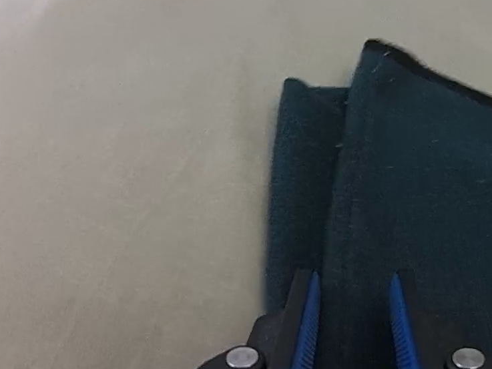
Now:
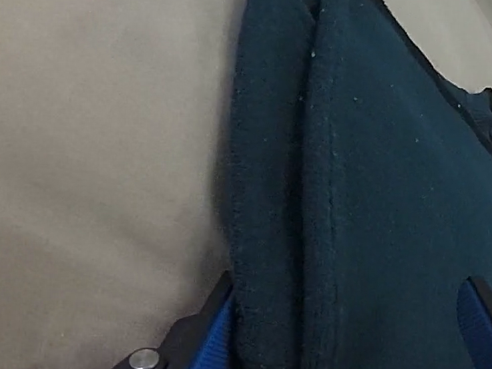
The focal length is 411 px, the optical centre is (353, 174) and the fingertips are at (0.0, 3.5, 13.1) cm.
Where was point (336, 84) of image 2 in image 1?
[360, 162]
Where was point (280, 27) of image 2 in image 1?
[302, 133]
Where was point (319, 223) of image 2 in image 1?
[329, 287]
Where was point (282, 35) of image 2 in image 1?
[304, 139]
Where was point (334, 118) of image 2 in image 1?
[356, 194]
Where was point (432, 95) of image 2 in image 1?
out of view
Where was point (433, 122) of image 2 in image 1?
out of view
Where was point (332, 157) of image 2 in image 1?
[347, 229]
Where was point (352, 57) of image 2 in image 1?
[383, 131]
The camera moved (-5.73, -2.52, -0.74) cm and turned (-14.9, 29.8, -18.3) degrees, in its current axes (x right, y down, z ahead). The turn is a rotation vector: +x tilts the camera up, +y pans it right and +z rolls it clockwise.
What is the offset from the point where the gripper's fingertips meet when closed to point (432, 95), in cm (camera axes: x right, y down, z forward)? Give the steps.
Same point in image 1: out of view, so can't triangulate
Depth by eye ≈ 22.8 cm
Right of the camera ≈ 4.5 cm
Down from the camera ≈ -4.5 cm
From the fingertips = (right, down, depth) - fingertips = (4.5, -4.5, 22.8) - (0.0, 3.5, 13.1) = (4.5, -8.0, 9.7) cm
Between the fingers? no
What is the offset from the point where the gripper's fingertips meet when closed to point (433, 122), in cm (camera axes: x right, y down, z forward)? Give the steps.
Same point in image 1: out of view, so can't triangulate
Depth by eye ≈ 21.4 cm
Right of the camera ≈ 4.3 cm
Down from the camera ≈ -2.8 cm
From the fingertips = (right, down, depth) - fingertips = (4.3, -2.8, 21.4) - (0.0, 3.5, 13.1) = (4.3, -6.3, 8.3) cm
Between the fingers? no
